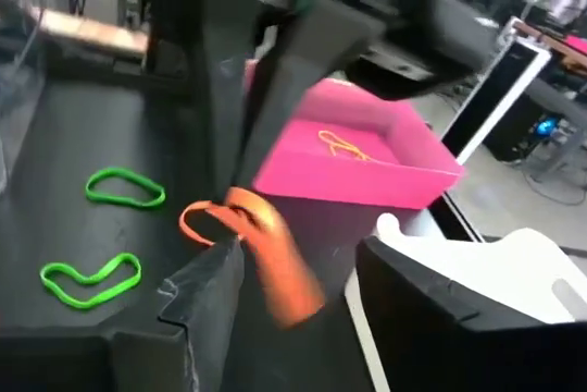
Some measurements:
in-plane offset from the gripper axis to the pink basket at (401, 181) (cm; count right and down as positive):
13.6, 7.2
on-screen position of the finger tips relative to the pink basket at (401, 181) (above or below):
below
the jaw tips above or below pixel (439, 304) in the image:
above
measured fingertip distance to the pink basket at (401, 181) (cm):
32.1
